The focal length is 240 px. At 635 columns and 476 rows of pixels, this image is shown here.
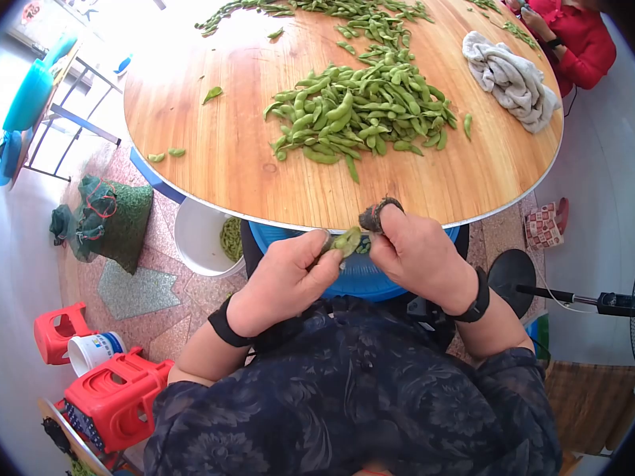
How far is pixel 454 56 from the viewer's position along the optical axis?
0.301m

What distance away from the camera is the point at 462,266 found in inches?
8.78

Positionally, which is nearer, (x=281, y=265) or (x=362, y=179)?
(x=281, y=265)

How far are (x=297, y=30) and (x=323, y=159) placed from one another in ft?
0.962

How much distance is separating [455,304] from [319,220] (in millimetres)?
188

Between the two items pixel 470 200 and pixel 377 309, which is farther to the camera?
pixel 377 309

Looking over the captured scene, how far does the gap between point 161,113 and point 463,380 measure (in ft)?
1.954

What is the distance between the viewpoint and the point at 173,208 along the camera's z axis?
1149 millimetres

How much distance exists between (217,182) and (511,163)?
1.492ft

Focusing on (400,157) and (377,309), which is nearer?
(400,157)

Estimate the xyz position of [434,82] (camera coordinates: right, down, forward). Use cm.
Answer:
(19.2, -25.3, 30.2)

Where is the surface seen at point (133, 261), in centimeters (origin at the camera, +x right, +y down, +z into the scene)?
(-104.5, 12.8, 108.8)

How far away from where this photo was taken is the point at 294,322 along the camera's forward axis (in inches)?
10.90

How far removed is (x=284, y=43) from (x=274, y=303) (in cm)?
42.9

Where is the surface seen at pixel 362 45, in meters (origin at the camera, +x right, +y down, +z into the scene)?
(0.079, -0.331, 0.317)

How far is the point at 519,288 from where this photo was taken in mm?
912

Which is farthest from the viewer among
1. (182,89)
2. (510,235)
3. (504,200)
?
(510,235)

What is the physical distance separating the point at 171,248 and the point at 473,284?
51.38 inches

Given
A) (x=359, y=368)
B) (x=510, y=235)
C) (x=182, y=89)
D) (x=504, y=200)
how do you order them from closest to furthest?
(x=359, y=368) < (x=504, y=200) < (x=182, y=89) < (x=510, y=235)

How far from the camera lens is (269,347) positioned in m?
0.259

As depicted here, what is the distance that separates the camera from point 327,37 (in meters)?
0.324

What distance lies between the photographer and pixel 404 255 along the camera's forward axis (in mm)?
215

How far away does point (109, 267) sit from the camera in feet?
3.839
